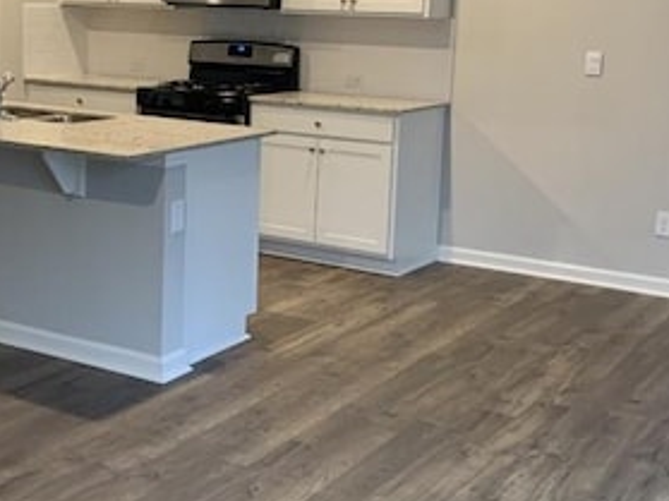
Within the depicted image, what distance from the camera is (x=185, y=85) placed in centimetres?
626

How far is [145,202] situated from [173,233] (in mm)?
157

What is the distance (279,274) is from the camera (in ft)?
19.0

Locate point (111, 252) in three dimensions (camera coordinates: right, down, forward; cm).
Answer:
(-83, 1, 413)

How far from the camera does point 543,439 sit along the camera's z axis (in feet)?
12.7

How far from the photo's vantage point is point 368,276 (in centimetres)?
584

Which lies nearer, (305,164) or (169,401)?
(169,401)

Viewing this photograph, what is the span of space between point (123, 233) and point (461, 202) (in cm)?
254

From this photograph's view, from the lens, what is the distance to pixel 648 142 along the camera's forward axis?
18.6ft

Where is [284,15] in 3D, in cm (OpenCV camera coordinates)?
(-29, -136, 645)

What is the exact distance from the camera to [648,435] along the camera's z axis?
3.98 m

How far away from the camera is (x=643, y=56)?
561 cm

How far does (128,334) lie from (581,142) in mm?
2730

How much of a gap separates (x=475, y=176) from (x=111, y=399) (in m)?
2.80

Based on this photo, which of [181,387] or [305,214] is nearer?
[181,387]

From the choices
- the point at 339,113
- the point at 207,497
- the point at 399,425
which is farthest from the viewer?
the point at 339,113

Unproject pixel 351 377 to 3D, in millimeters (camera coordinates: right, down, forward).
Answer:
(55, 471, 4336)

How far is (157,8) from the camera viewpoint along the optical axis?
266 inches

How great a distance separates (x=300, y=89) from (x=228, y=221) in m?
2.22

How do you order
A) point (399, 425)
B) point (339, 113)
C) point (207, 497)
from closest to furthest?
point (207, 497) < point (399, 425) < point (339, 113)

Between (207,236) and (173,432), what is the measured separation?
86 centimetres

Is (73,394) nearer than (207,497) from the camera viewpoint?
No

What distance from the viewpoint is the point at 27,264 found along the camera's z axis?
4.32 m
